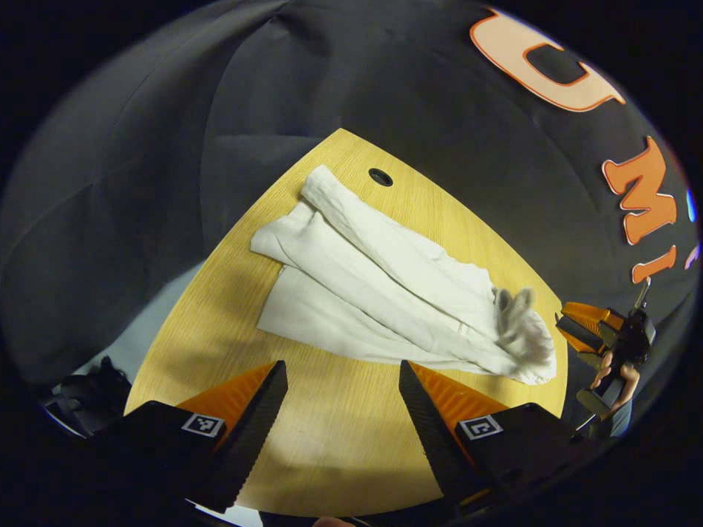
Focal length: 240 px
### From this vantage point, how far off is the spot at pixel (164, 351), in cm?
15.0

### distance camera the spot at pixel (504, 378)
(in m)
0.327

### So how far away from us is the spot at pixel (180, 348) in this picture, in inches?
6.3

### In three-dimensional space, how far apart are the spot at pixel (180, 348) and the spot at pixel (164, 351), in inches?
0.7

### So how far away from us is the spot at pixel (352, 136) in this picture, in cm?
50.0

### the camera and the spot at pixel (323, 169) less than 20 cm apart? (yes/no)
no

